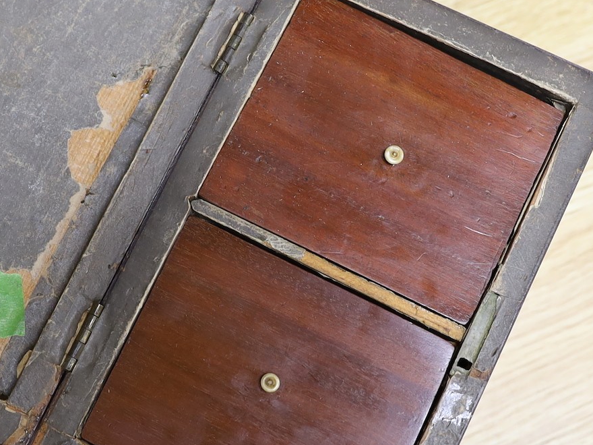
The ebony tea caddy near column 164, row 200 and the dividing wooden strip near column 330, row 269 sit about 6 cm from each other.
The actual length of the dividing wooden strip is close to 10 cm.
